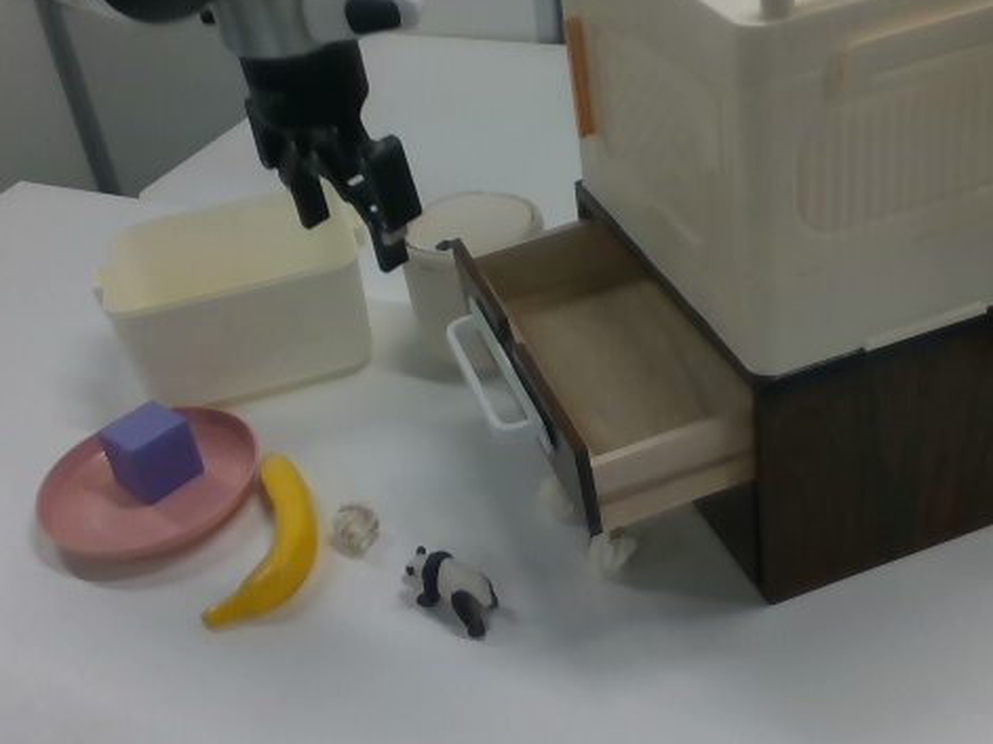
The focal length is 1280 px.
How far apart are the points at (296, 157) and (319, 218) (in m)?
0.082
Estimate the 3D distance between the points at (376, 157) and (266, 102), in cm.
7.7
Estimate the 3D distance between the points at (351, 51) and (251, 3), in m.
0.076
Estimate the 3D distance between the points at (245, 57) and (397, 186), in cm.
12.4
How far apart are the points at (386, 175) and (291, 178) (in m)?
0.108
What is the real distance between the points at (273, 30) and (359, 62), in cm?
7.3
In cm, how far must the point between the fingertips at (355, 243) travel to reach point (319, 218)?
4.4
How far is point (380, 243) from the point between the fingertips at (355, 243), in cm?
5.6
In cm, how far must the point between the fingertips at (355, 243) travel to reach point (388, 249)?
5.7
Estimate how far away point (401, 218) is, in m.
0.830
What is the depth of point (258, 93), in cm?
80.4
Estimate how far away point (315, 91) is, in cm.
79.4
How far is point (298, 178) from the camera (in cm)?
90.9
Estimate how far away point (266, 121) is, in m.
0.817
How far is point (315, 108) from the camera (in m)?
0.800
